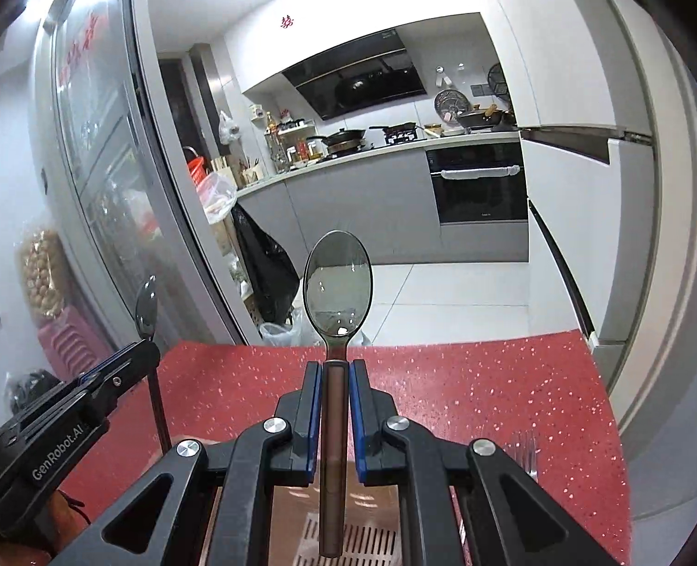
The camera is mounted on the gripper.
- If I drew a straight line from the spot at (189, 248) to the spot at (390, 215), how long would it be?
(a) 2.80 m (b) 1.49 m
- b
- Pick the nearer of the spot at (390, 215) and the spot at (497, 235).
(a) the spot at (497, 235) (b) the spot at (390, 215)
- a
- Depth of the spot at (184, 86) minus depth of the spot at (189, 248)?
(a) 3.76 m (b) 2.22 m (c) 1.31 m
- c
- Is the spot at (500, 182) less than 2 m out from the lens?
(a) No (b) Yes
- b
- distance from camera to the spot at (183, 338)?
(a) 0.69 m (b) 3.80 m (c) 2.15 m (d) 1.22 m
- a
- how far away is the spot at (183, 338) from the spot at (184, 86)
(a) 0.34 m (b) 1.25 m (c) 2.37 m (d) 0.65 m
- c
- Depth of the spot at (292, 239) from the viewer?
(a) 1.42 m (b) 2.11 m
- b
